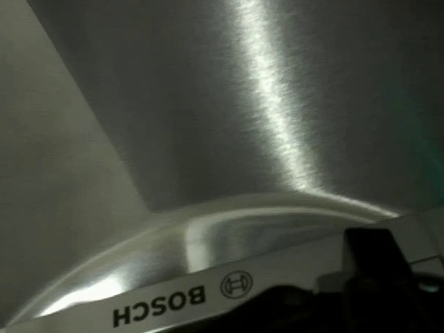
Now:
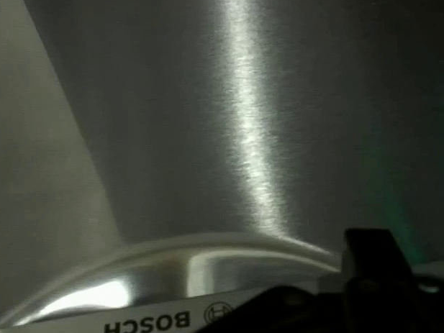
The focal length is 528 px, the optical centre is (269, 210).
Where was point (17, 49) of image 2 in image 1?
[8, 36]
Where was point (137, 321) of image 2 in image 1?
[147, 303]
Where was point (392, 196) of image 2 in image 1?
[423, 130]
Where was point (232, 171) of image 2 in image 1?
[241, 127]
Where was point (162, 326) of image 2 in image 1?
[176, 305]
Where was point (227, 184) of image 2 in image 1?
[236, 142]
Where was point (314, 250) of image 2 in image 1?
[339, 201]
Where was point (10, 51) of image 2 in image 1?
[1, 38]
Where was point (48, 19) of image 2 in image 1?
[37, 0]
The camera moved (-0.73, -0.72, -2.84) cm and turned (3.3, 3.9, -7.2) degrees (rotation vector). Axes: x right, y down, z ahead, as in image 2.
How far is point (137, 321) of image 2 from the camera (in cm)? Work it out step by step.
Same point in image 1: (147, 303)
Lens distortion: small
Corrected for the turn = (147, 303) rotated by (-3.3, -3.9, 7.2) degrees = (94, 318)
Shift in x = 94 - 137 = -43 px
Pixels from centre = 94 - 269 = -175 px
Depth = (focal length × move right - pixels from centre × move ahead) / shift = (528 × (-0.73) - (-175) × (-2.84)) / (-43) = (-385.44 - 497) / (-43) = -882.44 / (-43) = 20.5 cm
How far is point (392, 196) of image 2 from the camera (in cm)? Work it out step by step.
Same point in image 1: (423, 130)
Lens distortion: small
Corrected for the turn = (423, 130) rotated by (-3.3, -3.9, 7.2) degrees = (391, 179)
Shift in y = 179 - 196 = -17 px
Pixels from centre = 179 - 210 = -31 px
Depth = (focal length × move down - pixels from centre × move ahead) / shift = (528 × (-0.72) - (-31) × (-2.84)) / (-17) = (-380.16 - 88.04) / (-17) = -468.2 / (-17) = 27.5 cm
